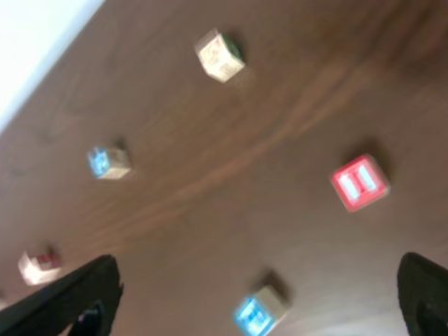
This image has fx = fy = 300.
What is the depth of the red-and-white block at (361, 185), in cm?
20.9
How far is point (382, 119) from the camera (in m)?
0.240
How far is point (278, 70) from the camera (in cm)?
28.4
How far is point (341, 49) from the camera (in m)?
0.257
